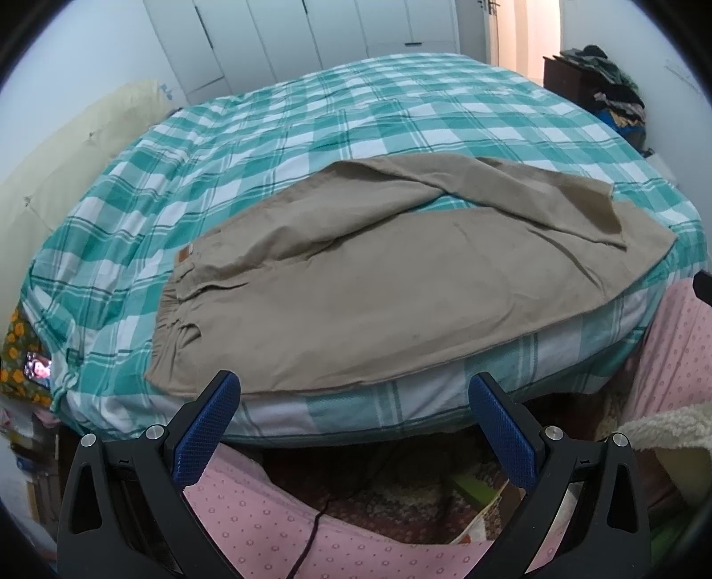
Looking at point (x=136, y=347) and point (x=551, y=252), the camera sits closer to point (x=551, y=252).
The image puts point (x=193, y=315) at a depth of thirty-four centimetres.
Along the camera's viewing axis, point (x=431, y=444) is sixty-two centimetres out.
The image puts point (x=541, y=370) at a depth of twenty-seven centimetres.
